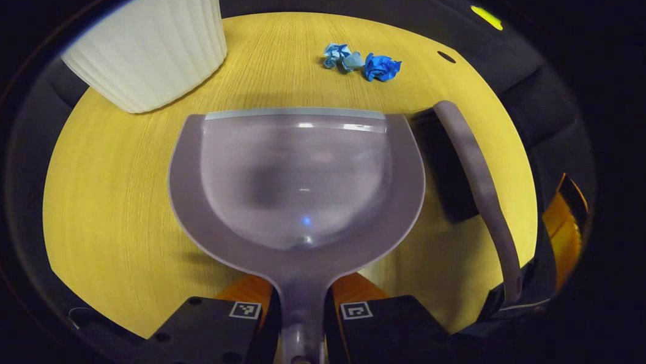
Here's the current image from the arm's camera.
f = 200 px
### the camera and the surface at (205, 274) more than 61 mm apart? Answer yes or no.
yes

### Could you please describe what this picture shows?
A gripper holds a purple-grey dustpan over a wooden table, with a brush to its right, crumpled blue paper-like pieces beyond it and a white ribbed container at the upper left.

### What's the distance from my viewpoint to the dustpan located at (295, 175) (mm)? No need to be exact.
I'd estimate 173 mm.

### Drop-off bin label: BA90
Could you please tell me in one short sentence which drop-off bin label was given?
The drop-off bin label is BA90.

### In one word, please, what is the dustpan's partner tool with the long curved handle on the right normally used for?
Sweeping

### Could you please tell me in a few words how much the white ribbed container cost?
Can't tell from the photo.

